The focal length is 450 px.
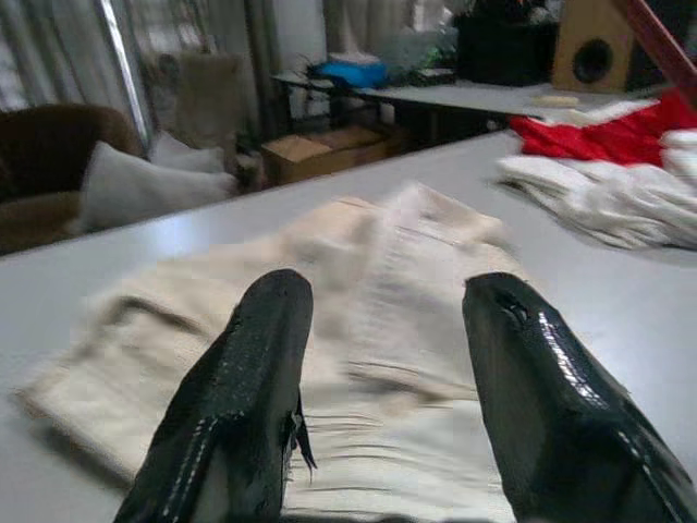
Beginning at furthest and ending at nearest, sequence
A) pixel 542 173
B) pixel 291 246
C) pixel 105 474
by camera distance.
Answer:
pixel 542 173, pixel 291 246, pixel 105 474

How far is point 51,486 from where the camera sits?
250mm

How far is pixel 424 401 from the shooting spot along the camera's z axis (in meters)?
0.257

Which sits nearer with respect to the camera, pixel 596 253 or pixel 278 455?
pixel 278 455

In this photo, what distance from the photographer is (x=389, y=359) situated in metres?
0.271

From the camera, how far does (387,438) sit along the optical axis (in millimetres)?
227

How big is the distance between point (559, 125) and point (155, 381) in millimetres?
833

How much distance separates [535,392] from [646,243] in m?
0.474

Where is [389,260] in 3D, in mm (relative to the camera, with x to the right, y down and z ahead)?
(24, -1, 301)

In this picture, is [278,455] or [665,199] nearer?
[278,455]

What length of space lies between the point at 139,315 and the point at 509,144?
0.715 metres

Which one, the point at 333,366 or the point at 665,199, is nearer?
the point at 333,366

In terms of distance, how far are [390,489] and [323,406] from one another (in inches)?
2.73

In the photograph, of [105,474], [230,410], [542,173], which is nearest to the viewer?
[230,410]

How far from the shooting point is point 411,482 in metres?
0.210

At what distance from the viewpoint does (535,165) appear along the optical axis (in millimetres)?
617

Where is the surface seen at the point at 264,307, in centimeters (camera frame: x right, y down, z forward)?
(-1.6, 0.8, 7.9)

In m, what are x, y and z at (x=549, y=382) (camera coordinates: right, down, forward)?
(0.028, 0.017, 0.064)

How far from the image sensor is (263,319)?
7.5cm

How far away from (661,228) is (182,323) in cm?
46.3

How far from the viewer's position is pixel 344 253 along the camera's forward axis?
1.064 feet

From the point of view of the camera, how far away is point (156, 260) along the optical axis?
494 millimetres

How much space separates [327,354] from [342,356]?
0.55 inches
